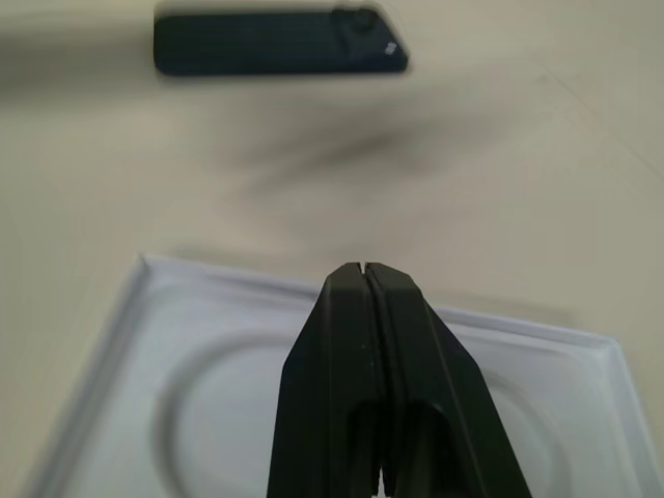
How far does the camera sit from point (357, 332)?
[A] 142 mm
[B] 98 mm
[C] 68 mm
C
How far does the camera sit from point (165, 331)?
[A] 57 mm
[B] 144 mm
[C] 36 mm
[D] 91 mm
B
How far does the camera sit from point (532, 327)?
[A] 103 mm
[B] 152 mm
B
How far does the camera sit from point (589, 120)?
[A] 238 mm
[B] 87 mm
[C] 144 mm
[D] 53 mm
A
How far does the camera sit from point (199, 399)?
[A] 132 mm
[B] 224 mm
A
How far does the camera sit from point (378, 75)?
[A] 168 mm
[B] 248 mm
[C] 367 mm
B
